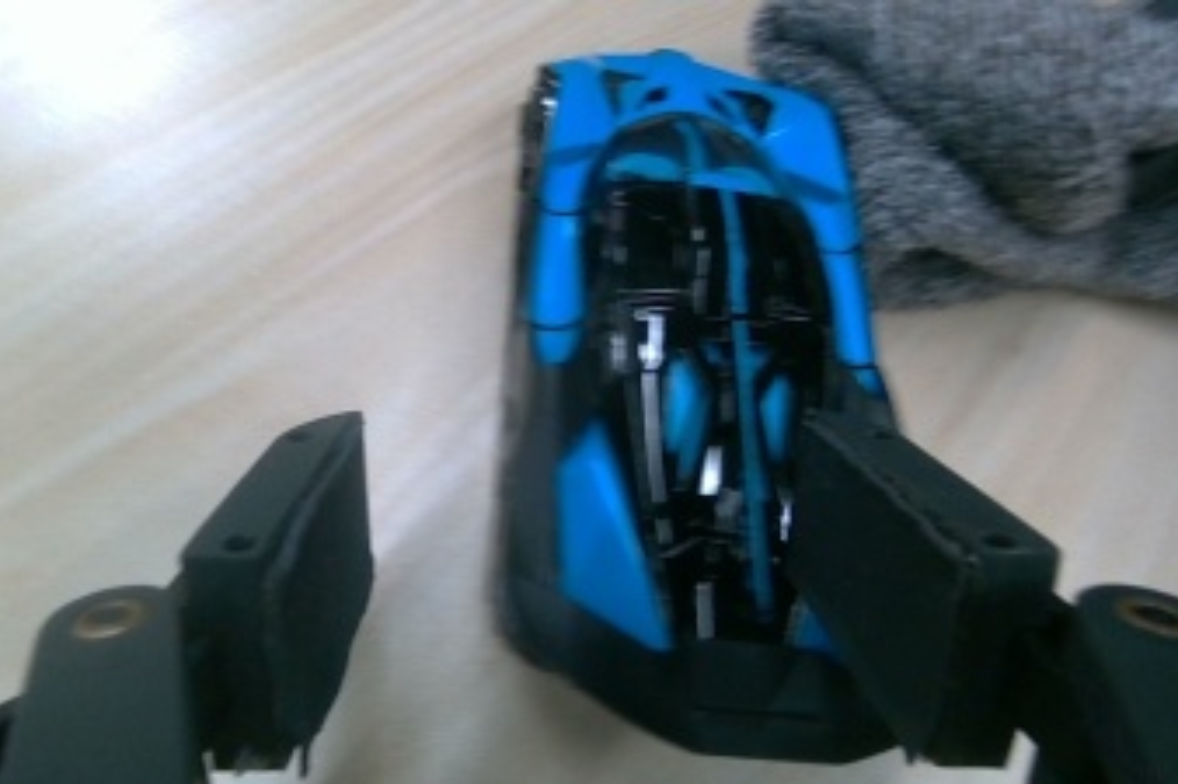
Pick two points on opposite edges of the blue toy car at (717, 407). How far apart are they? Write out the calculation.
True size: about 6.0 cm
Opposite edges: (507, 407), (886, 407)
Size in the image = 886 - 507 = 379 px
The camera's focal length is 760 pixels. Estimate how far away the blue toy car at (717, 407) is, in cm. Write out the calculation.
Distance = focal length * true size / size in the image = 760 * 6.0 / 379 = 12.0 cm
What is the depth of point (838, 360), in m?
0.118
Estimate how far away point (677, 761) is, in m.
0.120
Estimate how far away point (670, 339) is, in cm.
13.0
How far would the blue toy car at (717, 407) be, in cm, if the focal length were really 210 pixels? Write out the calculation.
Distance = focal length * true size / size in the image = 210 * 6.0 / 379 = 3.3 cm
